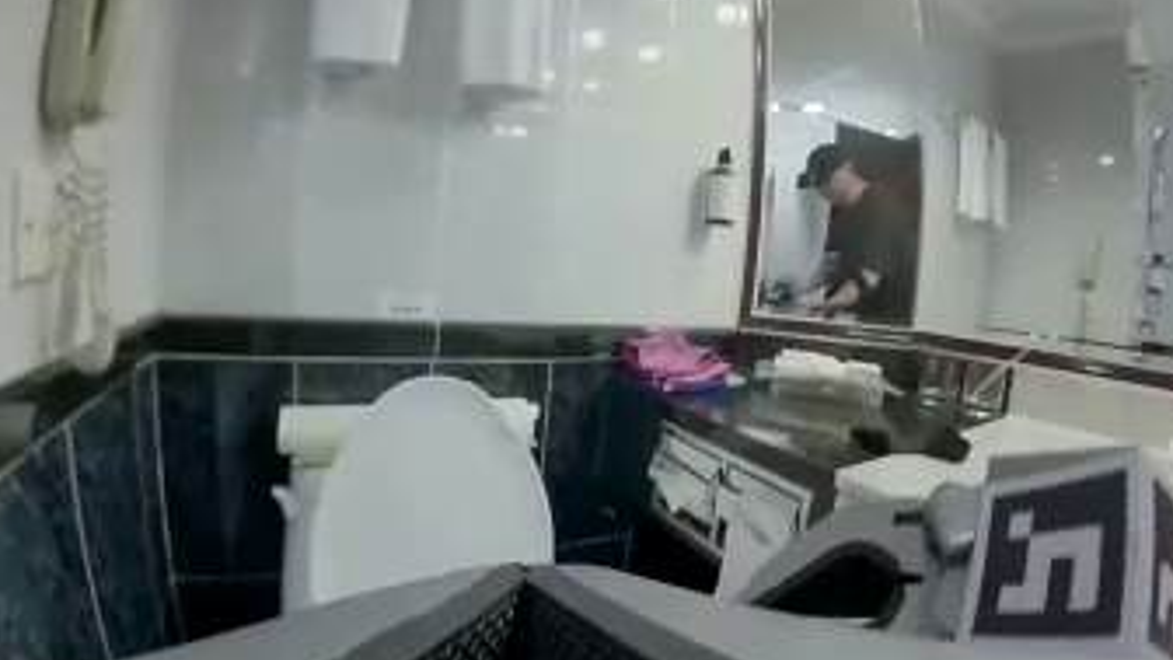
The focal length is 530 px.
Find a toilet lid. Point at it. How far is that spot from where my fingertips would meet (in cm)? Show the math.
Where the fingertips would meet: at (558, 545), depth ≈ 11.0 cm
Toilet lid: at (431, 490), depth ≈ 71.4 cm
Forward = object depth - fingertip depth = 71.4 - 11.0 = 60.4 cm
Right of the fingertips ≈ -13.6 cm
Down from the fingertips ≈ 21.1 cm
Total distance = √(forward² + right² + down²) = √(60.4² + (-13.6)² + 21.1²) = 65.4 cm
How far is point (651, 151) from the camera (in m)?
1.036
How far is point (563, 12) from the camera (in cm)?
93.3
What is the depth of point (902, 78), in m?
1.058
